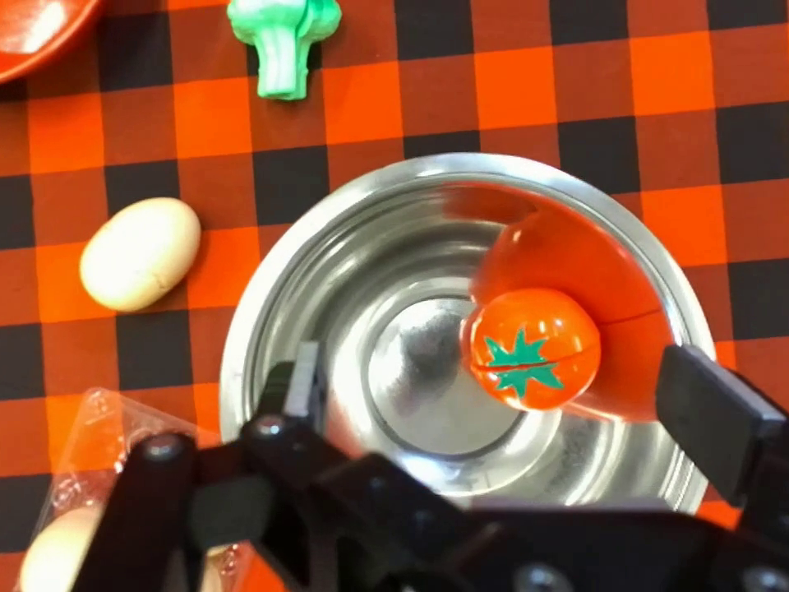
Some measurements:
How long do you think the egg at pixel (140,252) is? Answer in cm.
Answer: close to 6.3 centimeters
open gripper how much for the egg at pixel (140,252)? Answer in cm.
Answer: I'd put it at 4.2 centimeters.
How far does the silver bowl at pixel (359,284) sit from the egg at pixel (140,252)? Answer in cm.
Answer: Around 10.4 centimeters.
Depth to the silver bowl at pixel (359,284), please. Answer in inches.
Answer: Looks like 11.3 inches.
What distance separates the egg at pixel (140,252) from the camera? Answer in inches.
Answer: Somewhere near 11.2 inches.
